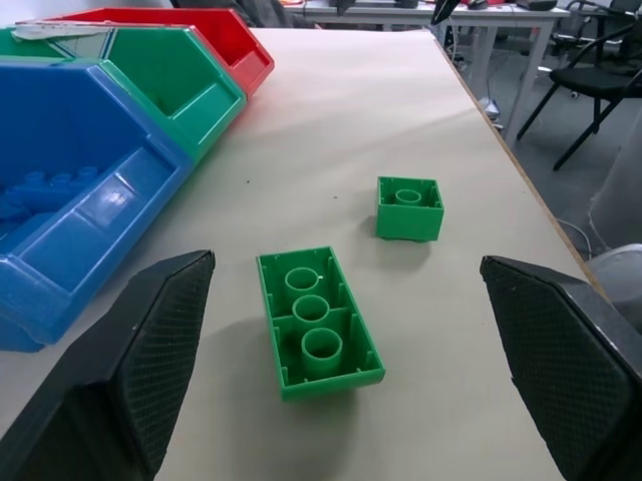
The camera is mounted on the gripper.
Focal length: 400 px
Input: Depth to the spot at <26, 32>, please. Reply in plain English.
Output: Seen from the camera, the spot at <26, 32> lies at a depth of 28 cm.
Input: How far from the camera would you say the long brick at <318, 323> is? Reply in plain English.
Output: The long brick at <318, 323> has a depth from the camera of 13 cm.
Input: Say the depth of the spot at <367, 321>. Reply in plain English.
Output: The depth at the spot at <367, 321> is 16 cm.
